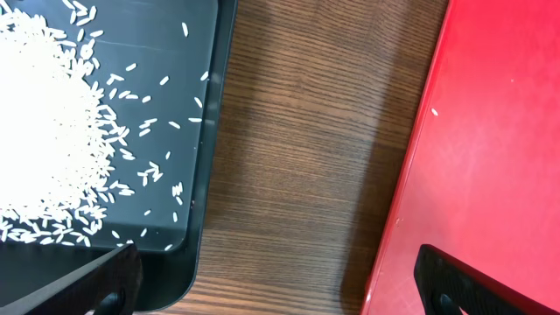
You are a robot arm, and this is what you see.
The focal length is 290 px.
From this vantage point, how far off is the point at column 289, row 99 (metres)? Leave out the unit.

0.176

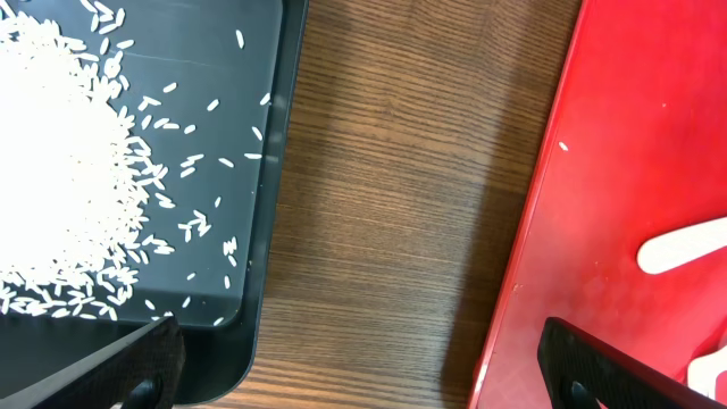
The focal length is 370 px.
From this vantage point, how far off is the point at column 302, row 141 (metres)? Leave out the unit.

0.171

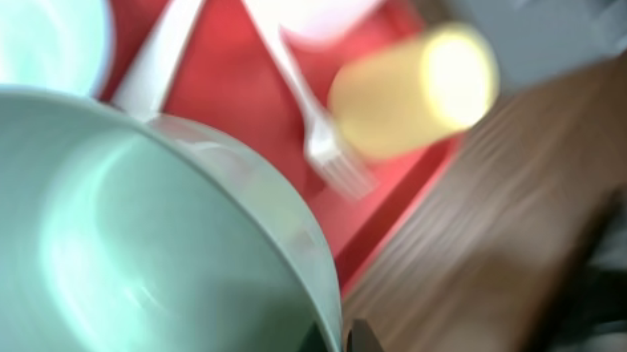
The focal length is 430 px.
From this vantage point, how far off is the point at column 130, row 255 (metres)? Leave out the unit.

0.114

